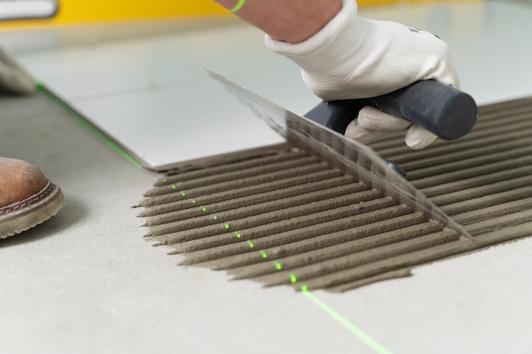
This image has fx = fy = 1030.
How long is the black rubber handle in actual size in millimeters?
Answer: 135mm
